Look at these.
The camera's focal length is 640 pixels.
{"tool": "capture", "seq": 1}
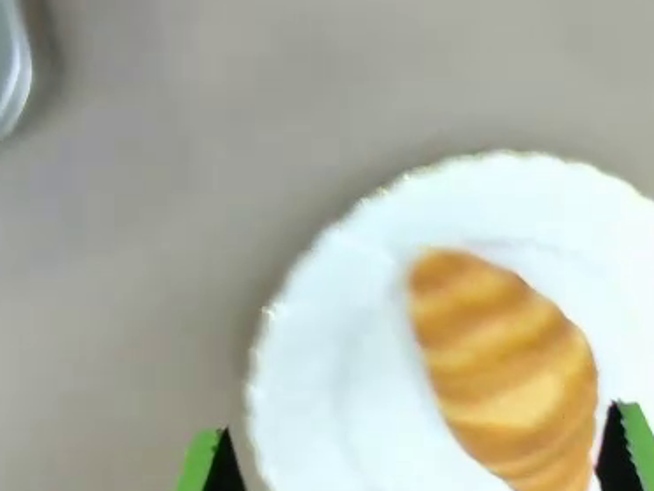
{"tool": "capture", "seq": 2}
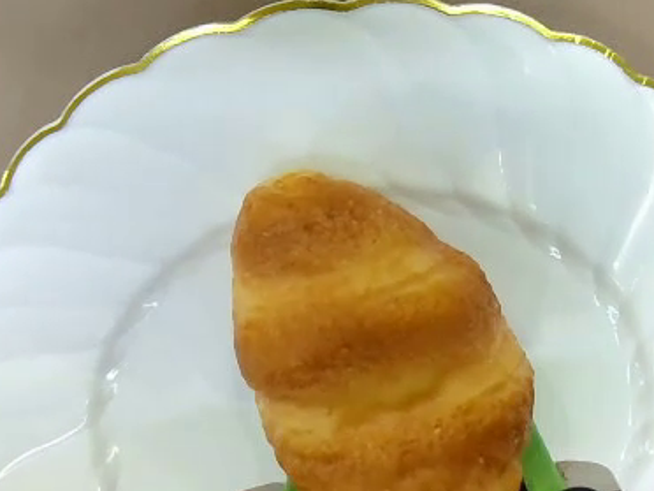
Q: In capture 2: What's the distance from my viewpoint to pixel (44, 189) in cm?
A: 12.3 cm
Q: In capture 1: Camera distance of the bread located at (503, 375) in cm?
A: 23.6 cm
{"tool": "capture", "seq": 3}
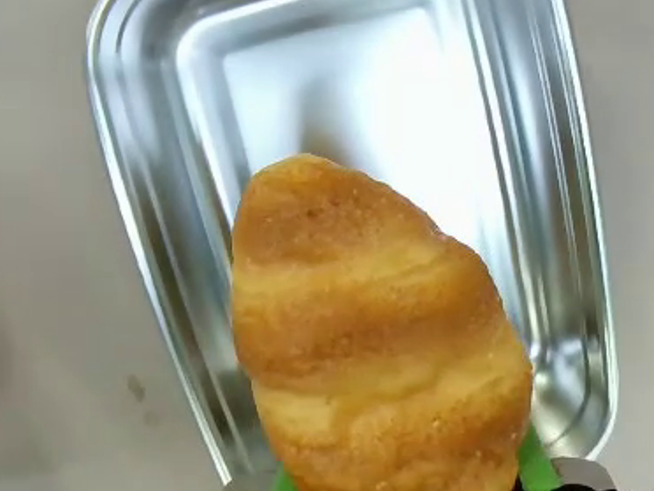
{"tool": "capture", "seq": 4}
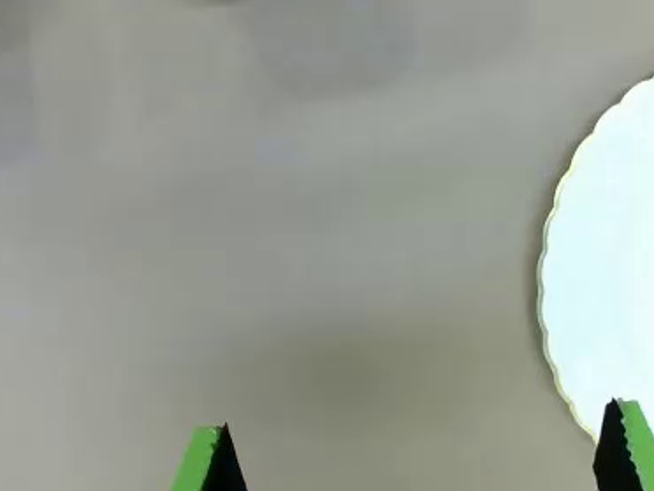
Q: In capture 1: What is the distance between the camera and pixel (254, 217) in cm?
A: 26.7 cm
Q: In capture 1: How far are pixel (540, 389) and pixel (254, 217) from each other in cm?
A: 13.6 cm
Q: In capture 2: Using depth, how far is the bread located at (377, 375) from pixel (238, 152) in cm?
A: 5.1 cm
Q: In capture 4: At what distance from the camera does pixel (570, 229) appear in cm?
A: 27.9 cm
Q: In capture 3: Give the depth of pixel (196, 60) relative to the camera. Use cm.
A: 20.3 cm
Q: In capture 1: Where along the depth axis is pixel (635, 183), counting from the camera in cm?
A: 26.7 cm
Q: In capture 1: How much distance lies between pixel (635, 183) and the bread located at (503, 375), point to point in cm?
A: 11.2 cm
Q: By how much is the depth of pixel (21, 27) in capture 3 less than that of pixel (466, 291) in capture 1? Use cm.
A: 3.9 cm
